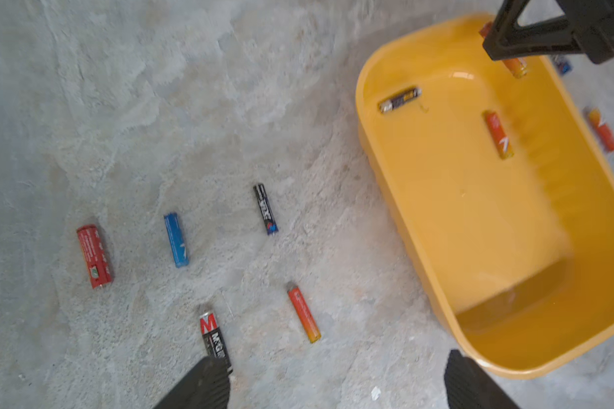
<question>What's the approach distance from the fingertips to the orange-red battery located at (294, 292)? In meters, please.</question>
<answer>0.135 metres</answer>
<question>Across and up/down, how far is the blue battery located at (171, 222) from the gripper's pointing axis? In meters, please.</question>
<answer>Left 0.136 metres and down 0.063 metres</answer>
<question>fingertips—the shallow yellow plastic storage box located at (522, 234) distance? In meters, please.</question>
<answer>0.259 metres</answer>
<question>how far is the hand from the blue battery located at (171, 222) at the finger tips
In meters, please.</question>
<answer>0.220 metres</answer>
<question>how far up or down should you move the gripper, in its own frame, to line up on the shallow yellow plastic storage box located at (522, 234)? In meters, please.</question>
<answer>Down 0.090 metres</answer>
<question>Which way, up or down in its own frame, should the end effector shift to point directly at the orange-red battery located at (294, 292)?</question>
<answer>Down</answer>
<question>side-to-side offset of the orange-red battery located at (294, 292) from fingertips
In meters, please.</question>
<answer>Left 0.037 metres</answer>
